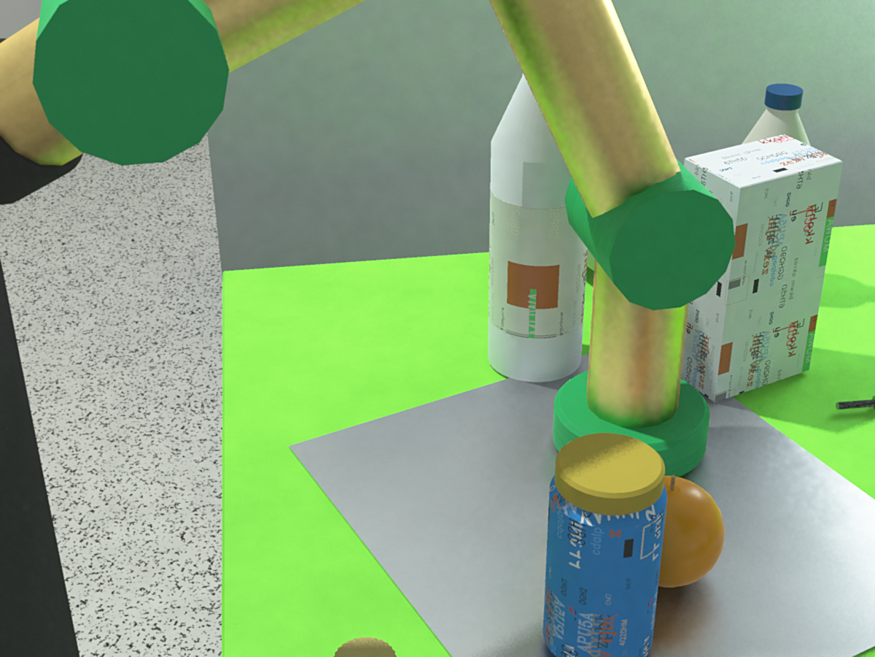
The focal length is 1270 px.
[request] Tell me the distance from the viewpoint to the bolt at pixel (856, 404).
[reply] 96.8cm
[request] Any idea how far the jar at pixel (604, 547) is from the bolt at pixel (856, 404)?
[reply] 37.1cm
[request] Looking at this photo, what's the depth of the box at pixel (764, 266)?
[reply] 93.8cm
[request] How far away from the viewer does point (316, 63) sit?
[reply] 129.4cm
